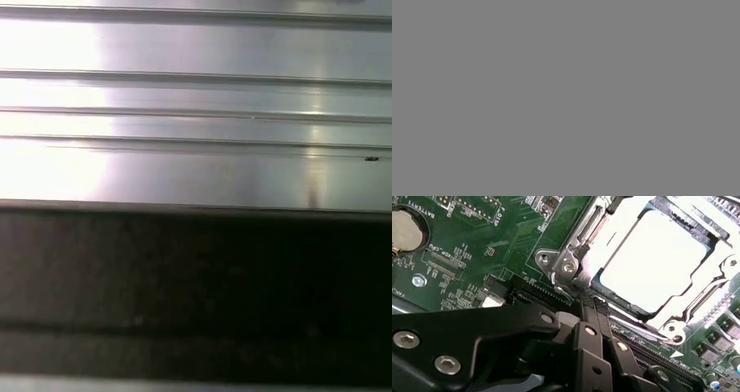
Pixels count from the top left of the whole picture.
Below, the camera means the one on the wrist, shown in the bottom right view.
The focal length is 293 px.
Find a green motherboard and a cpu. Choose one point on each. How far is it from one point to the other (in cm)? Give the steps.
Green motherboard: pixel (479, 221), depth ≈ 14.3 cm
Cpu: pixel (651, 258), depth ≈ 14.4 cm
Difference in the image plane ≈ 8.7 cm
Depth difference = 14.4 − 14.3 = 0.1 cm
Straight-line distance = √(difference in the image plane² + depth difference²) = √(8.7² + 0.1²) = 8.7 cm
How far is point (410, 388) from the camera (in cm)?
6.7
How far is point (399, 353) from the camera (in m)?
0.068
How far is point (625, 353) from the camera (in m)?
0.120
